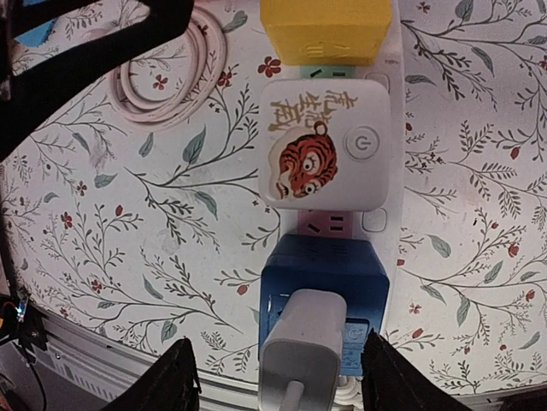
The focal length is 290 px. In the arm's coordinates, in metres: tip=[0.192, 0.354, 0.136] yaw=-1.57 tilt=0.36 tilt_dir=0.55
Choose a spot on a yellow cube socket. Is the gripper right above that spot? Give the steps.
Yellow cube socket: pixel (325, 26)
Where the gripper would land: (278, 353)
Offset right in the image ≈ 0.017 m
Offset up in the image ≈ 0.125 m
Image right, in the arm's axes = (cos(yaw), sin(yaw)) = (cos(-1.57), sin(-1.57)) = (0.001, -1.000)
Image up, in the arm's axes = (-sin(yaw), cos(yaw)) = (1.000, 0.001)
Move = offset right · image right + offset up · image up = 0.017 · (0.001, -1.000) + 0.125 · (1.000, 0.001) = (0.125, -0.017) m
Target = tip + move = (0.192, 0.354) + (0.125, -0.017) = (0.317, 0.337) m
Length of the move = √(0.125² + (-0.017)²) = 0.126 m
Lined up (within 0.02 m)? 0.126 ≥ 0.02, so no
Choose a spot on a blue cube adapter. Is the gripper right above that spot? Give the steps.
Blue cube adapter: pixel (325, 274)
Where the gripper would land: (278, 353)
Offset right in the image ≈ 0.014 m
Offset up in the image ≈ 0.016 m
Image right, in the arm's axes = (cos(yaw), sin(yaw)) = (cos(-1.57), sin(-1.57)) = (0.001, -1.000)
Image up, in the arm's axes = (-sin(yaw), cos(yaw)) = (1.000, 0.001)
Move = offset right · image right + offset up · image up = 0.014 · (0.001, -1.000) + 0.016 · (1.000, 0.001) = (0.016, -0.014) m
Target = tip + move = (0.192, 0.354) + (0.016, -0.014) = (0.208, 0.340) m
Length of the move = √(0.016² + (-0.014)²) = 0.021 m
Lined up (within 0.02 m)? 0.021 ≥ 0.02, so no
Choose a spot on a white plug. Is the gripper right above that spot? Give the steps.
White plug: pixel (303, 342)
Where the gripper would land: (278, 353)
Offset right in the image ≈ 0.009 m
Offset up in the image ≈ 0.008 m
Image right, in the arm's axes = (cos(yaw), sin(yaw)) = (cos(-1.57), sin(-1.57)) = (0.001, -1.000)
Image up, in the arm's axes = (-sin(yaw), cos(yaw)) = (1.000, 0.001)
Move = offset right · image right + offset up · image up = 0.009 · (0.001, -1.000) + 0.008 · (1.000, 0.001) = (0.008, -0.009) m
Target = tip + move = (0.192, 0.354) + (0.008, -0.009) = (0.200, 0.345) m
Length of the move = √(0.008² + (-0.009)²) = 0.012 m
Lined up (within 0.02 m)? 0.012 < 0.02, so yes
